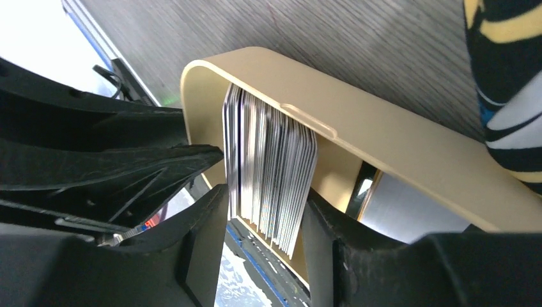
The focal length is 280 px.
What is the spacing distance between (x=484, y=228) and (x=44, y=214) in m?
0.19

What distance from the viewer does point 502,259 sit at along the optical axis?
32mm

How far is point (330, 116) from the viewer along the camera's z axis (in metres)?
0.10

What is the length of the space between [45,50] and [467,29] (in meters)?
0.66

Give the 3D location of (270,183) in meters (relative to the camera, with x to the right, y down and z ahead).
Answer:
(0.001, 0.013, 0.136)

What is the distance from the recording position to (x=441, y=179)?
0.256 feet

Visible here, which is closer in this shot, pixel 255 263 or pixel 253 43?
pixel 253 43

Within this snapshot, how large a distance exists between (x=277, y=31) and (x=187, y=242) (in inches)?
4.53

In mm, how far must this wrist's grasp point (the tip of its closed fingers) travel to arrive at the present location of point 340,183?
44

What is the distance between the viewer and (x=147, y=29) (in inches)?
10.37

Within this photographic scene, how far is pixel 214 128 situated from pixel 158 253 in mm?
136

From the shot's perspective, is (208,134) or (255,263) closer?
(208,134)

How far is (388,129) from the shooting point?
3.69 inches

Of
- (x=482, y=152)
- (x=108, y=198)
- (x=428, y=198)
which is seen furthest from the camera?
(x=108, y=198)

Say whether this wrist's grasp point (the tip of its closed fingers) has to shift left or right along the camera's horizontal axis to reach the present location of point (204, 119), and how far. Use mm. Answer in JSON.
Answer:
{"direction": "left", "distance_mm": 37}

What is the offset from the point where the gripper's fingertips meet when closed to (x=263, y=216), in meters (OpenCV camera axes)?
(0.001, 0.015, 0.002)

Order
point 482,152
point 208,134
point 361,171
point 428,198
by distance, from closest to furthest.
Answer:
point 482,152 < point 428,198 < point 361,171 < point 208,134

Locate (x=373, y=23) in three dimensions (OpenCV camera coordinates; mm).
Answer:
(41, -51, 106)

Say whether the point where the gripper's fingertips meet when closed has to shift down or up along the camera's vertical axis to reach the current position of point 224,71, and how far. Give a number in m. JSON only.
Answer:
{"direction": "up", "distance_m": 0.055}

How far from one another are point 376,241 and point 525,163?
0.04 metres

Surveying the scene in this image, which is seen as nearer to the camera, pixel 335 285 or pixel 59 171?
pixel 335 285

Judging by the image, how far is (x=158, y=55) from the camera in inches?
10.70

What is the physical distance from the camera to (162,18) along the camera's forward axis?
23.1 cm

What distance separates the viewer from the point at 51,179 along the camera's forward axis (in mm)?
122

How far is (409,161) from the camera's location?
0.08m

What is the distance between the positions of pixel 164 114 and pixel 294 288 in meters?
0.21

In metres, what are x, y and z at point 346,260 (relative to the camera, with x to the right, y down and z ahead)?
(0.018, 0.023, 0.062)
